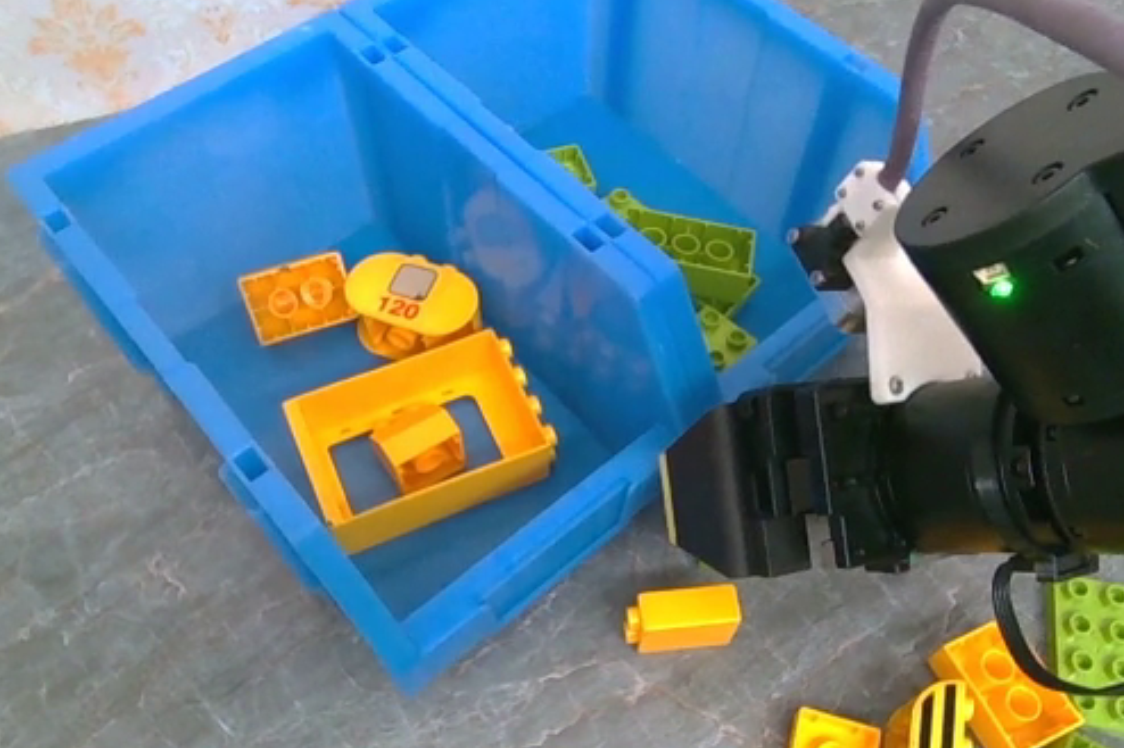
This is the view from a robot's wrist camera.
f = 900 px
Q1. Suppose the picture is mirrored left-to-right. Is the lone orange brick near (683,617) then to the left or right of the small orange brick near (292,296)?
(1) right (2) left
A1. 2

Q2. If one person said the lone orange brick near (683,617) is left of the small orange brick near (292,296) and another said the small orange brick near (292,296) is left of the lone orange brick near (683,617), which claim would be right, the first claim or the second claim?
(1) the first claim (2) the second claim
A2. 2

